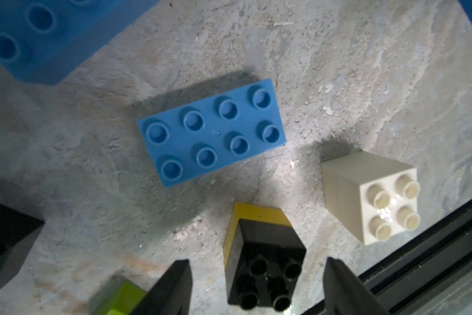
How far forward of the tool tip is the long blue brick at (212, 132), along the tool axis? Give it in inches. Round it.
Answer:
1 in
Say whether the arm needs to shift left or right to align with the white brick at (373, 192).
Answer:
right
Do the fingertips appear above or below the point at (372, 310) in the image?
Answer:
above
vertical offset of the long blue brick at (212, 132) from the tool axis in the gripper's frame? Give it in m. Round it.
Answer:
0.05 m up
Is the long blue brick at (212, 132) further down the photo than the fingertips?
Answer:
no
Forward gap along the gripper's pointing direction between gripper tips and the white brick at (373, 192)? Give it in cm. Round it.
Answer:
2 cm
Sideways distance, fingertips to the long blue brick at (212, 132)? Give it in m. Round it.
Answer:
0.02 m left
